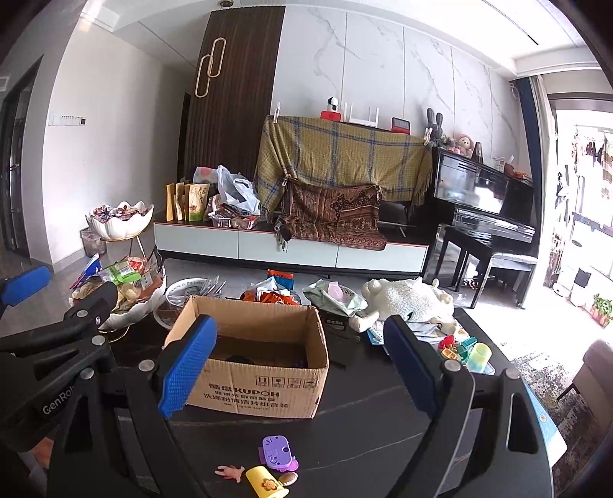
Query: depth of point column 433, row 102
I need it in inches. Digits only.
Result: 59.4
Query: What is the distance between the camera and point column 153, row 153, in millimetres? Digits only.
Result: 2707
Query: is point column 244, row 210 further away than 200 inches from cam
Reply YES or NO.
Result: NO.
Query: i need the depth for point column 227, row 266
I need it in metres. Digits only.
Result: 1.674
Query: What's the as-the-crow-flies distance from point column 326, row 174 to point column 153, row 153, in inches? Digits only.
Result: 106.3
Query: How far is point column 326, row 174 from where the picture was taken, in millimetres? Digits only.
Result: 1574
